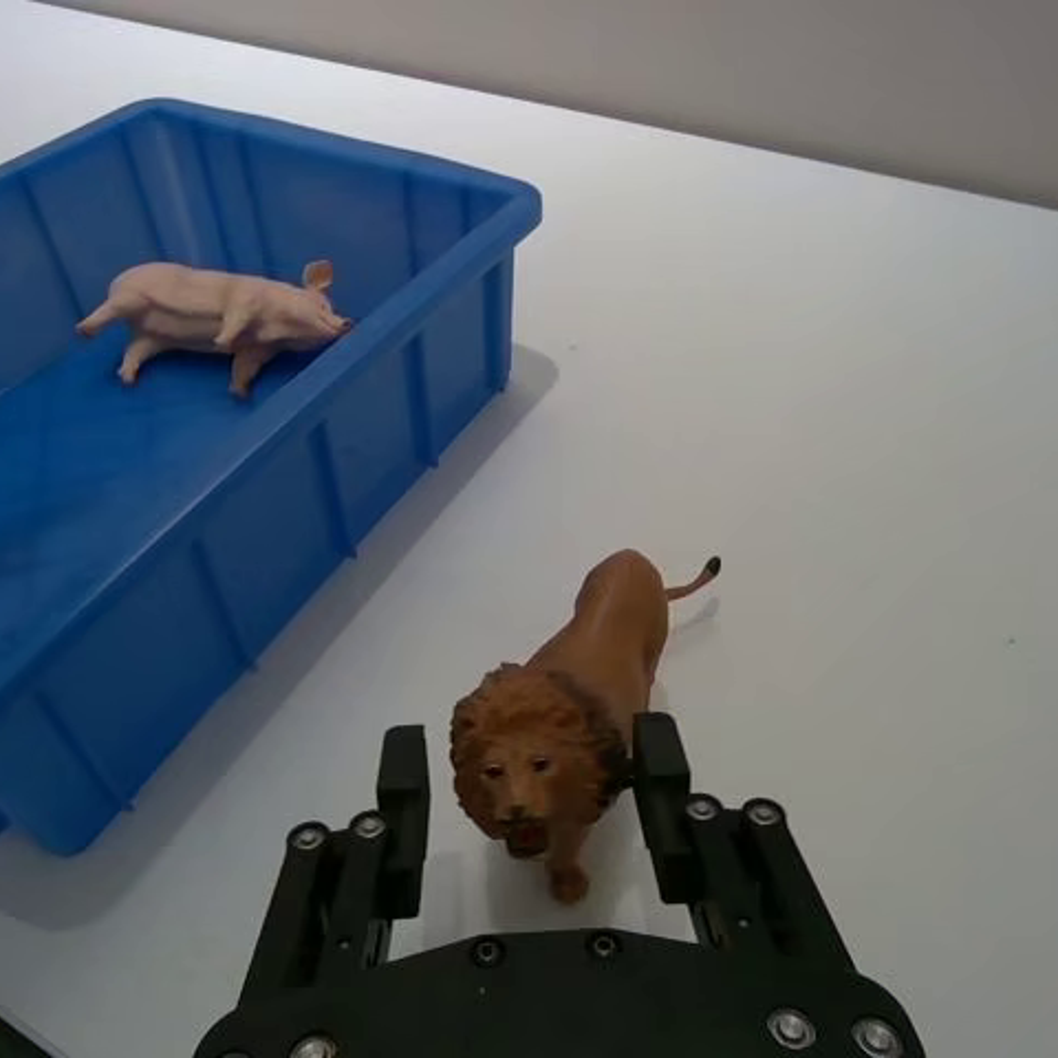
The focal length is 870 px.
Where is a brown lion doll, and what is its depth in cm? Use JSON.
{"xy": [587, 651], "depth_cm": 18.4}
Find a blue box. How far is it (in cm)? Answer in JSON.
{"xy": [137, 662], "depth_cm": 19.4}
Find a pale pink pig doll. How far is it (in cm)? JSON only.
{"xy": [223, 311], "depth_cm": 31.6}
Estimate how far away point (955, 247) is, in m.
0.399
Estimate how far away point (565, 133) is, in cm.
49.0
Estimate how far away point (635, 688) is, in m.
0.185
